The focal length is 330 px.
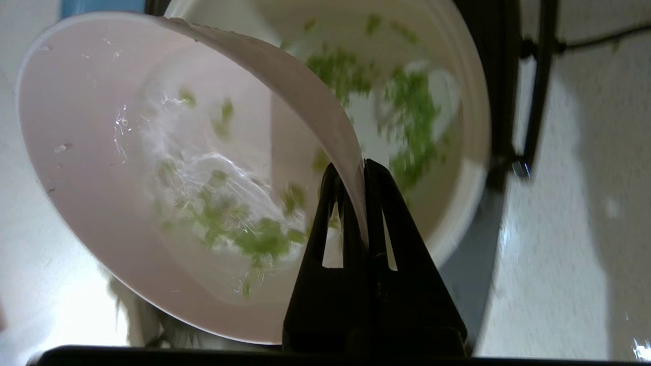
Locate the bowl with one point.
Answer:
[91,213]

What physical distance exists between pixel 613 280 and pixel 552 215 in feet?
0.276

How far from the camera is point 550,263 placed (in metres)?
0.319

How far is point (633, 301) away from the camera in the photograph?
0.303 metres

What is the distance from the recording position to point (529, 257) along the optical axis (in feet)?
1.063

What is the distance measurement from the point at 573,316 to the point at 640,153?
16.7 cm

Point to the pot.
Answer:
[473, 152]

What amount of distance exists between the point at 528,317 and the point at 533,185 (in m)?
0.145

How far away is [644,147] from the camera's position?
0.267 metres

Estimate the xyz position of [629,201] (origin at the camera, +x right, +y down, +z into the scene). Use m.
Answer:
(0.264, 0.014, 0.279)

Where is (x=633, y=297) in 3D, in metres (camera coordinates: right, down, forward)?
(0.289, 0.106, 0.302)

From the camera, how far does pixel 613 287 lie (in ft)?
1.004

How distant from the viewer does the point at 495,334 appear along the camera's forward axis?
355mm

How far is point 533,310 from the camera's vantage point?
33.5 centimetres

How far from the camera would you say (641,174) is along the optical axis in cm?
27.2
